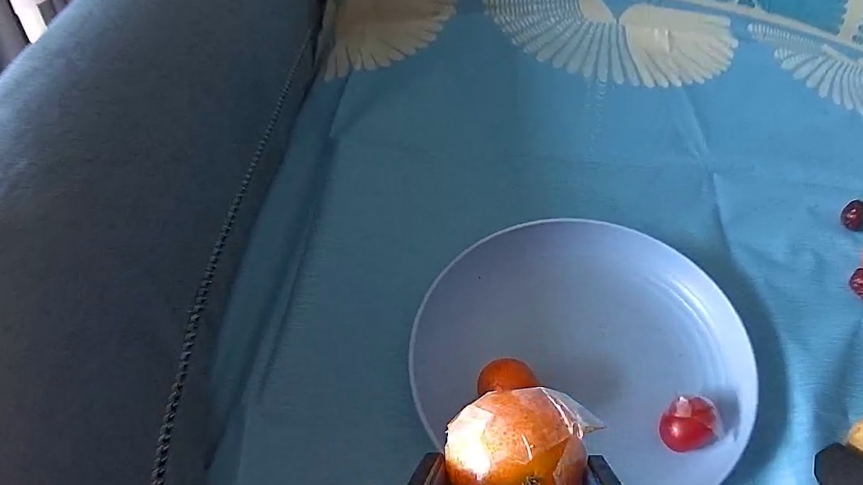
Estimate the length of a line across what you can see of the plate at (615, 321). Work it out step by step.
Actual size ≈ 19.2 cm
Edges: (418, 312), (757, 388)
Size in the image = √((757 − 418)² + (388 − 312)²) = 347 px
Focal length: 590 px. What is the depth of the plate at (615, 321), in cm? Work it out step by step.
Depth = focal length × actual size / size in the image = 590 × 19.2 / 347 = 32.6 cm
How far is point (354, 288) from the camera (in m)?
0.335
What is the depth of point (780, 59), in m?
0.521
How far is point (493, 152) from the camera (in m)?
0.415
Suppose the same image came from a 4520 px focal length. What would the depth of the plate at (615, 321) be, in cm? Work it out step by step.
Depth = focal length × actual size / size in the image = 4520 × 19.2 / 347 = 250.1 cm
